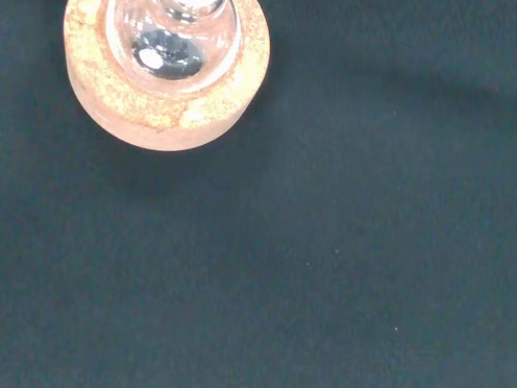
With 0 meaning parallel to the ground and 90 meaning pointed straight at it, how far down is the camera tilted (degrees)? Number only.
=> 71
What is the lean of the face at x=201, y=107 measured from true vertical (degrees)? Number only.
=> 78
